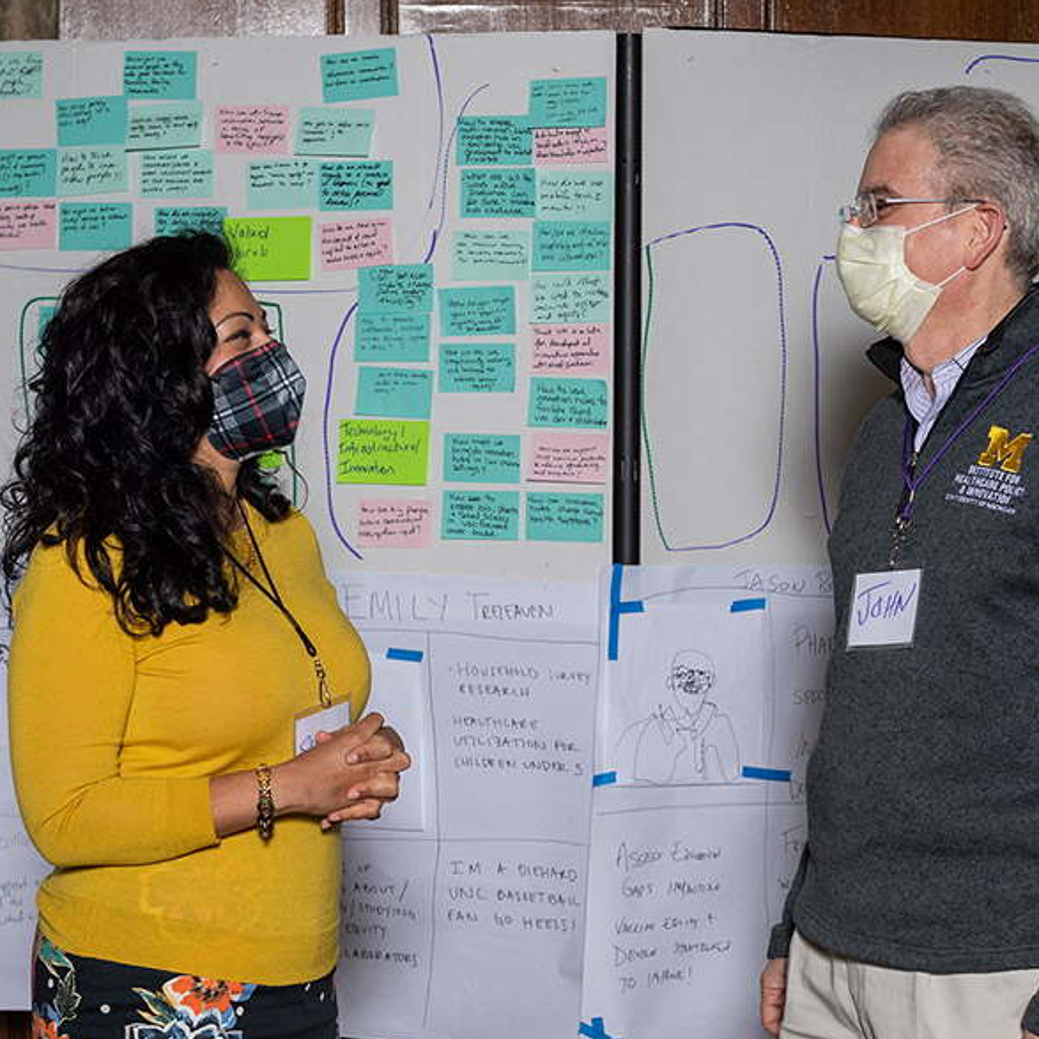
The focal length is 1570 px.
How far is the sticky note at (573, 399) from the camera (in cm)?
257.4
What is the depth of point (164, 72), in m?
2.549
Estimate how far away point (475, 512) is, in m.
2.584
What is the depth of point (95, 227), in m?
2.570
